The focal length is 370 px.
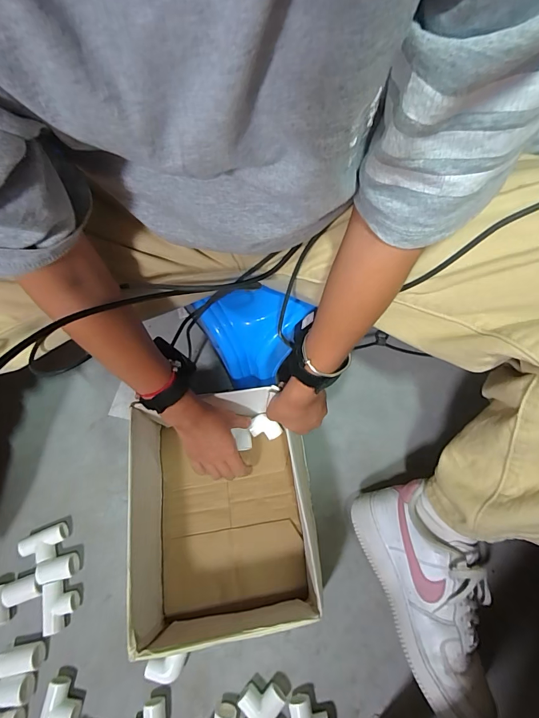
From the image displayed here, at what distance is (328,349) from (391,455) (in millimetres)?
310

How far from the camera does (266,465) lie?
0.581 metres

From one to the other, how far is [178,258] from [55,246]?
14.7cm

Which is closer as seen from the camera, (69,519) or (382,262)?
(382,262)

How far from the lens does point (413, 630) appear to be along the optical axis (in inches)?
16.57

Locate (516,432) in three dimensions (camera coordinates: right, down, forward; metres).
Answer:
(0.217, 0.065, 0.326)

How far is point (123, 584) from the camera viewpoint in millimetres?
536

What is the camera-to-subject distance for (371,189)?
240 mm

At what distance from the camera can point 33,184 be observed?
0.228m

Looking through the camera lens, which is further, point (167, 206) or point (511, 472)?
point (511, 472)

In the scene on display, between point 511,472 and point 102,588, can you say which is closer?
point 511,472

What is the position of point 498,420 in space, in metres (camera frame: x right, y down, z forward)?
(0.216, 0.058, 0.349)

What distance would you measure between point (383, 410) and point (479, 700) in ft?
1.158

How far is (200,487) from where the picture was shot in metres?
0.577

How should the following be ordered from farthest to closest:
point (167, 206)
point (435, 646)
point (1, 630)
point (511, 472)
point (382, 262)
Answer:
1. point (1, 630)
2. point (435, 646)
3. point (511, 472)
4. point (167, 206)
5. point (382, 262)

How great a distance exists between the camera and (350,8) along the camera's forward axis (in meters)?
0.134

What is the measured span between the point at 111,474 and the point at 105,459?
28mm

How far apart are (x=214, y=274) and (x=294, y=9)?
28.8cm

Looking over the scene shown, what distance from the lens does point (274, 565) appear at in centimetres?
52.3

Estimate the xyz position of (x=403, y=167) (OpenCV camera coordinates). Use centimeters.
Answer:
(7.6, -10.8, 20.9)

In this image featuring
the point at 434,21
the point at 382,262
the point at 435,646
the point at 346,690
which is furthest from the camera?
the point at 346,690

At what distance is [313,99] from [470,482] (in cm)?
39.7

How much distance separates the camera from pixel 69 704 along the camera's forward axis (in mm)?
474
